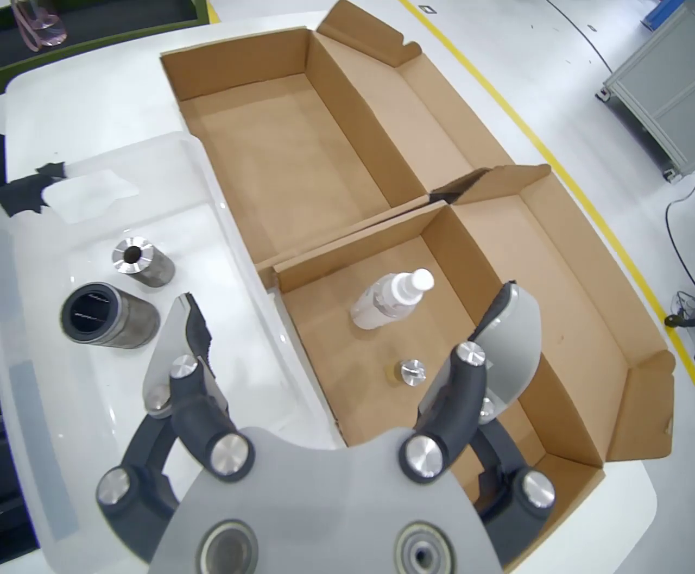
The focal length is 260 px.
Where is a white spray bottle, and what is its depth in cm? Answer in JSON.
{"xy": [387, 300], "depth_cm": 20.5}
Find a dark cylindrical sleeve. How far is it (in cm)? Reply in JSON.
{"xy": [109, 320], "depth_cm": 20.4}
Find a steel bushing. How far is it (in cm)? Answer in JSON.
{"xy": [142, 262], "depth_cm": 24.1}
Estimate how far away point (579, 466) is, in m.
0.24
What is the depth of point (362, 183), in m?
0.36
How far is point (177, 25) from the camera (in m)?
0.63
